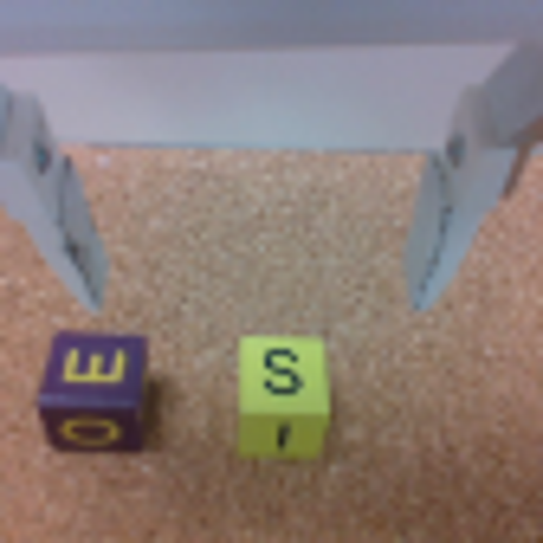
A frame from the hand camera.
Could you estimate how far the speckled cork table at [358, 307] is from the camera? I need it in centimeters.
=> Around 33.5 centimeters
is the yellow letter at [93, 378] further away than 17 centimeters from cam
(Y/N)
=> Y
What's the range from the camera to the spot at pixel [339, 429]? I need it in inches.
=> Around 11.4 inches
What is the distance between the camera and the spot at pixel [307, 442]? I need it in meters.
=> Around 0.272 meters
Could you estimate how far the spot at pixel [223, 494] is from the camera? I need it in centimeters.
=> Around 26.9 centimeters
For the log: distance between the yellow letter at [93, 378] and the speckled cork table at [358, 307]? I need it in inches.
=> Around 5.4 inches
